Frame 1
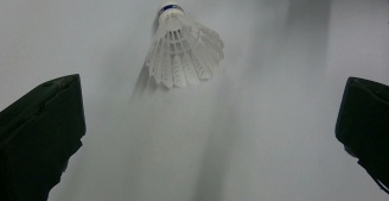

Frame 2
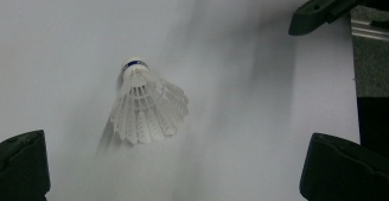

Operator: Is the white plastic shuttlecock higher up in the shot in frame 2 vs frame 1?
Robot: No.
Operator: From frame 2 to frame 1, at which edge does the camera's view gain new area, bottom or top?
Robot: Bottom.
